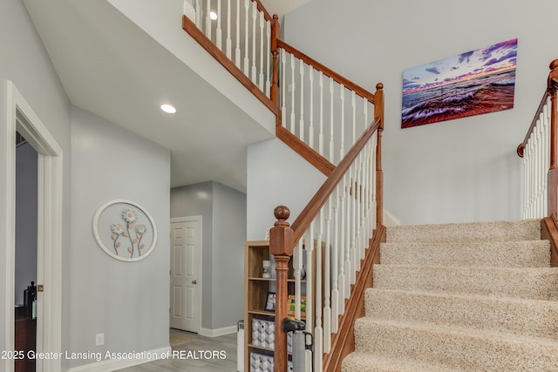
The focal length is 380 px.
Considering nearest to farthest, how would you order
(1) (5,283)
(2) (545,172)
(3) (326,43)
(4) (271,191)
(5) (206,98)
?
(1) (5,283) → (2) (545,172) → (5) (206,98) → (4) (271,191) → (3) (326,43)

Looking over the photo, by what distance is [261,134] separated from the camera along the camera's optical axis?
3.78 metres

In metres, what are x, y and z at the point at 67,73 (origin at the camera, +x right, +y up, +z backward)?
(-1.72, 0.92, -3.12)

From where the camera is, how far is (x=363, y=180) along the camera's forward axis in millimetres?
2605

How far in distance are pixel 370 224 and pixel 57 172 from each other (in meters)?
2.54

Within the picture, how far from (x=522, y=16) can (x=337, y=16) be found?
6.45ft

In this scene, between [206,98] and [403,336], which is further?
[206,98]

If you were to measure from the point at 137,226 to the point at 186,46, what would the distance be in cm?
226

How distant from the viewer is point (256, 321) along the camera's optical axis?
3.29 metres

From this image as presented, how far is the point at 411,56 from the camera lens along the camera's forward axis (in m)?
4.07

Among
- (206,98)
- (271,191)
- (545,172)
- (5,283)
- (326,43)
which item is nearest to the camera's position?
(5,283)

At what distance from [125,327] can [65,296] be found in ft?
2.76

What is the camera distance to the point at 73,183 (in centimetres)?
373

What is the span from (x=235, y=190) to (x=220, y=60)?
11.1ft

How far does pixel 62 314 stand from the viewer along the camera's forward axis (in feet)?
10.9

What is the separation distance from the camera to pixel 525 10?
3459 mm

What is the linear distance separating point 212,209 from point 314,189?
2762 millimetres

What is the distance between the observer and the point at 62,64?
296 centimetres

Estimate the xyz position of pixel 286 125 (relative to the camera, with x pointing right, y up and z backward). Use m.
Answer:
(0.08, 0.62, -3.95)

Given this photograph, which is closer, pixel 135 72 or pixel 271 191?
pixel 135 72

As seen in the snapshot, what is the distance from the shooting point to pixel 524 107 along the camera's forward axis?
11.2 feet

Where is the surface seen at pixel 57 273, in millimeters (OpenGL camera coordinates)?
(-1790, -710, -3094)

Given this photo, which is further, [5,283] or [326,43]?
[326,43]
